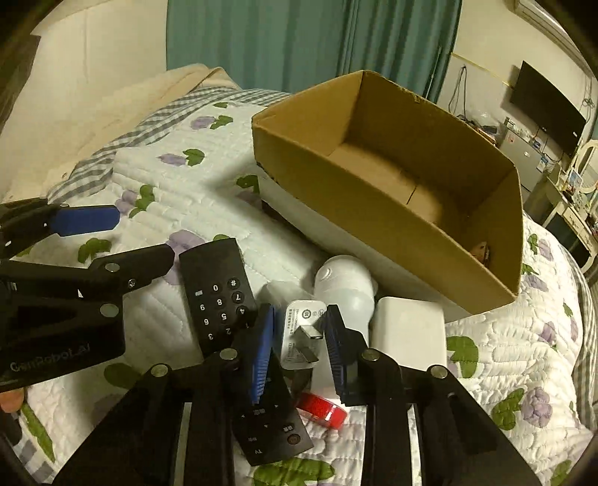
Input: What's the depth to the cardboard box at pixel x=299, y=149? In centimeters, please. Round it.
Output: 13 cm.
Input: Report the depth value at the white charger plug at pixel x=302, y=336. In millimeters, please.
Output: 108 mm.
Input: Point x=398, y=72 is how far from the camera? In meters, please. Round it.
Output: 1.31 m.
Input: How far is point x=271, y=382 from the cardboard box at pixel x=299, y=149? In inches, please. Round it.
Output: 5 in.
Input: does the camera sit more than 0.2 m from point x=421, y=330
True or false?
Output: False.
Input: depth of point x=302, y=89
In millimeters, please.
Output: 1380 mm.
